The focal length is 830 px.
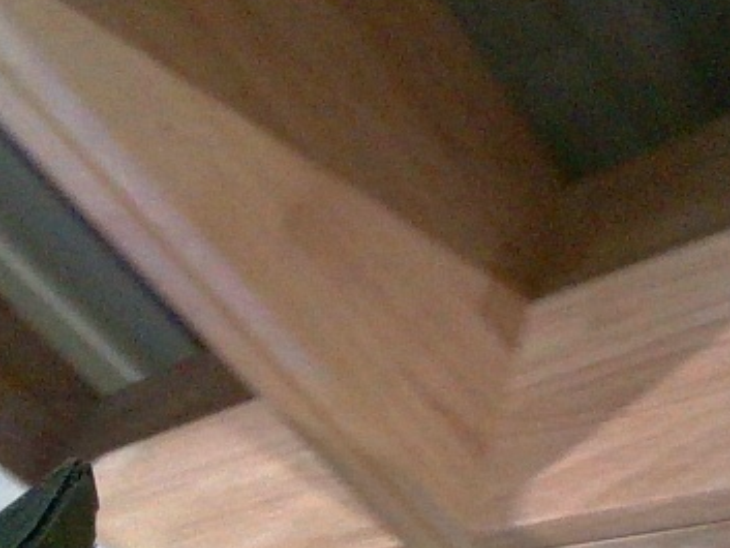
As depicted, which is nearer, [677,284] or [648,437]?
[648,437]

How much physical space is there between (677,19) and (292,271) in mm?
395

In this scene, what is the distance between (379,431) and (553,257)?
0.227m

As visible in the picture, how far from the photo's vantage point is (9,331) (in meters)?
0.921

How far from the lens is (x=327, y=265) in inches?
14.09

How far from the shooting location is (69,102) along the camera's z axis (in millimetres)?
290

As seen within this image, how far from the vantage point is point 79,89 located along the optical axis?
29.1cm

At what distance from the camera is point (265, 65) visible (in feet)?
1.238

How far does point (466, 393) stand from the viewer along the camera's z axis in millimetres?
399

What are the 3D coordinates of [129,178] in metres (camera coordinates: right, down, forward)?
(-0.086, -0.035, 0.300)

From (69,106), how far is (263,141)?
0.089 meters

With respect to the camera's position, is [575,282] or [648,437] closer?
[648,437]

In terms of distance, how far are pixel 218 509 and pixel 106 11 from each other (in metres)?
0.345

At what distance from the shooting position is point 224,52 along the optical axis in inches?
14.08

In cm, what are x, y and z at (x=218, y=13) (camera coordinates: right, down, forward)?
(-6.4, -11.4, 36.4)

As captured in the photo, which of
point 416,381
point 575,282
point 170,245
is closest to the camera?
point 170,245

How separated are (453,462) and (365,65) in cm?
21.4

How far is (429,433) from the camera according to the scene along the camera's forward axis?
0.364m

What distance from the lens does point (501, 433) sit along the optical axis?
407 millimetres

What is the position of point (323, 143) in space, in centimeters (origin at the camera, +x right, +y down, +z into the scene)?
(-1.9, -6.1, 38.8)

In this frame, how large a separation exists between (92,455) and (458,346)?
21.44 inches

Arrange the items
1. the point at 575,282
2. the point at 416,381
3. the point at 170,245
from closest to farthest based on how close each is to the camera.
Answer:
the point at 170,245 → the point at 416,381 → the point at 575,282
